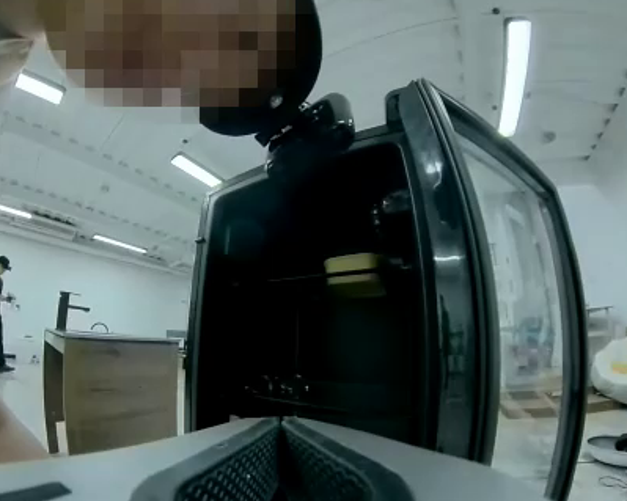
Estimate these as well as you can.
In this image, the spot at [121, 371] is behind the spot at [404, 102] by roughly 0.353 m.
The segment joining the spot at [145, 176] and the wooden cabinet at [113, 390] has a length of 3.257 m.
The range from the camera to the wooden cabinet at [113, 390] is 0.593 m.
